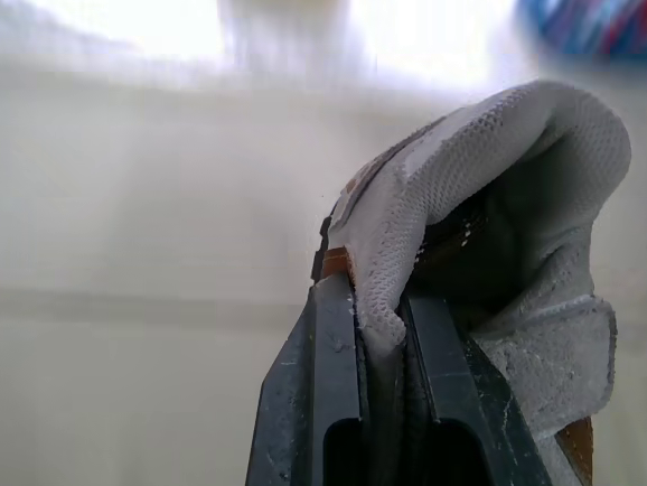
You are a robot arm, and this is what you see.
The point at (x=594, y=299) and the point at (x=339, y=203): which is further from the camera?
the point at (x=339, y=203)
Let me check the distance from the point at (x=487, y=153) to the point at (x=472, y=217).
0.8 inches
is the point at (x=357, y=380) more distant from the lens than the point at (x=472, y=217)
nope
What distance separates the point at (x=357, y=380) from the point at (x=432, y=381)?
0.4 inches
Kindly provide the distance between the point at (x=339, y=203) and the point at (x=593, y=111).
2.0 inches
